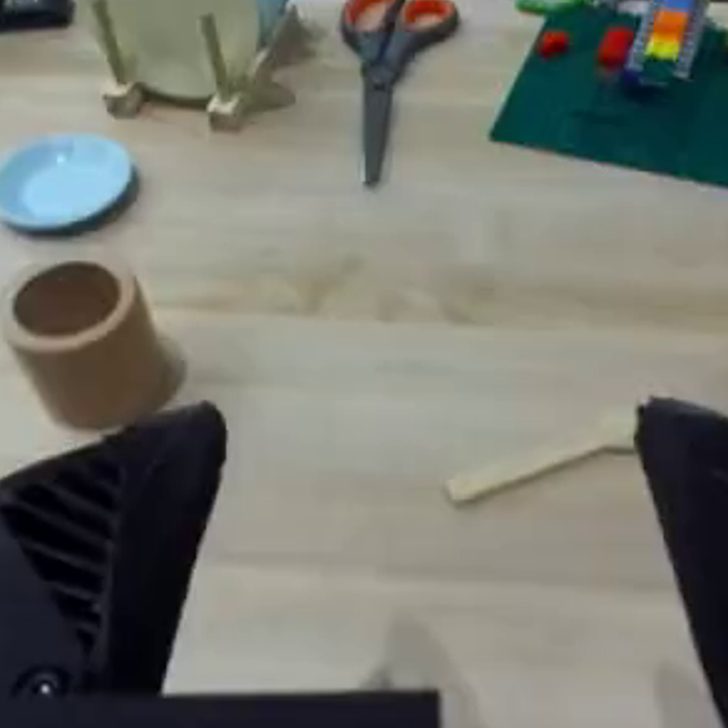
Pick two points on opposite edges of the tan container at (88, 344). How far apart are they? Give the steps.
Physical size ~ 5.8 cm
Edges: (28, 376), (150, 309)
Size in pixels = sqrt((150 - 28)**2 + (376 - 309)**2) = 139 px
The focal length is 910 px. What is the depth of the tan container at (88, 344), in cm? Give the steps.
Depth = focal length * physical size / size in pixels = 910 * 5.8 / 139 = 38.0 cm
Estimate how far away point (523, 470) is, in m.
0.389
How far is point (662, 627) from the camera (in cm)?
34.9
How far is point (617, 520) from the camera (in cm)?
37.8
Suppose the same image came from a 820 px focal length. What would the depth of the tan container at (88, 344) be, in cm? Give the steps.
Depth = focal length * physical size / size in pixels = 820 * 5.8 / 139 = 34.2 cm
